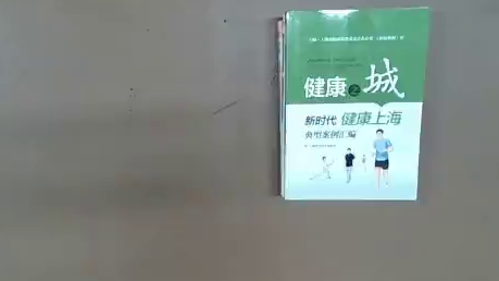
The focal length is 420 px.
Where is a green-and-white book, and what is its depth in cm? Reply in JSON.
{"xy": [354, 106], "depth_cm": 52.8}
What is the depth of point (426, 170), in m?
0.58
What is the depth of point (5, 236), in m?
0.62
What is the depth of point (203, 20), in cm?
55.3
